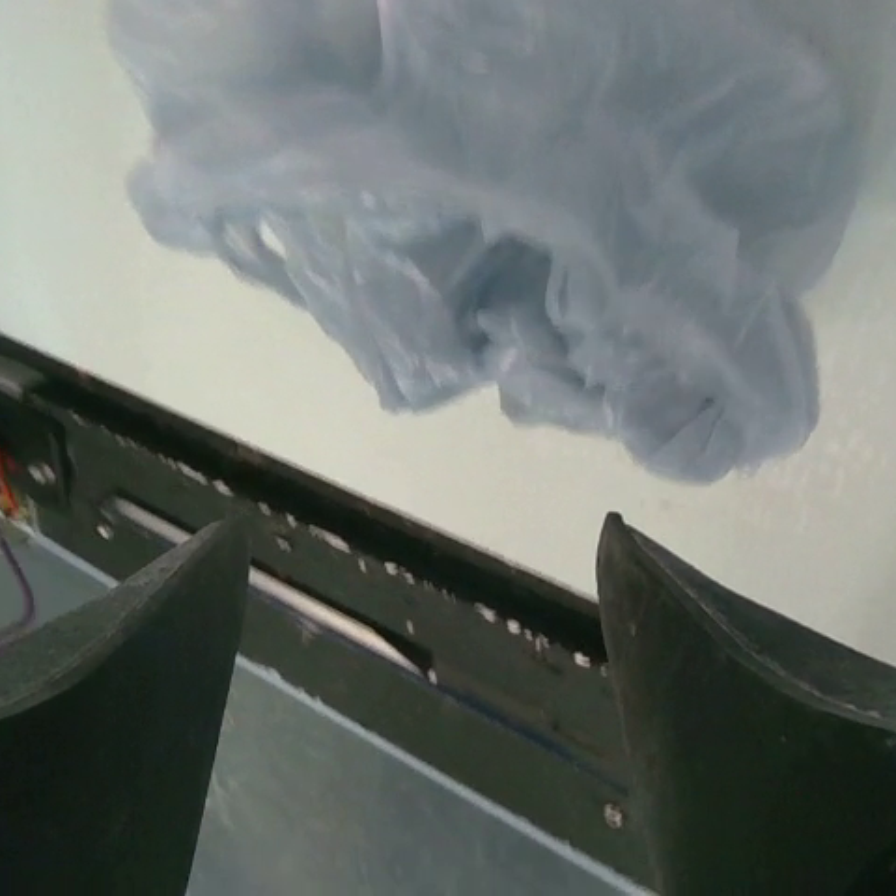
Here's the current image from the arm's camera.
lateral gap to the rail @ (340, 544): Left: 42 mm
